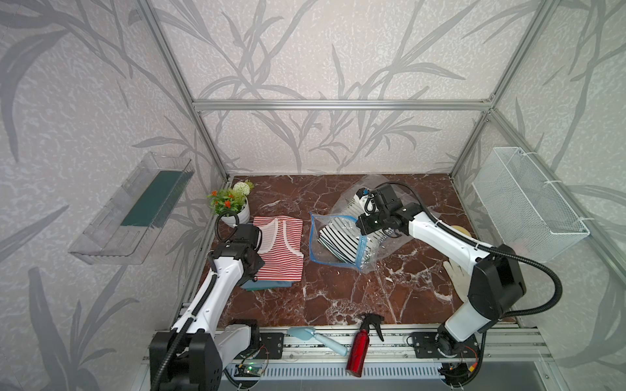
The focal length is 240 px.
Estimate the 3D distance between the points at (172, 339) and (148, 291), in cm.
48.9
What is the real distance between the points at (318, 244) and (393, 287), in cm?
32.4
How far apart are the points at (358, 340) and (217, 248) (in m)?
0.505
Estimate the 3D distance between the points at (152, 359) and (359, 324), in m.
0.580
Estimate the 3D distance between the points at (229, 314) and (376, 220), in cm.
59.2
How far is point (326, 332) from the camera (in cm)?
78.5
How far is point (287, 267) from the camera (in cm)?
88.2
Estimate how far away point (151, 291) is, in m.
0.772
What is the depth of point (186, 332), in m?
0.406
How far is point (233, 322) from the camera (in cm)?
66.3
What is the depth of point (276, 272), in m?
0.854
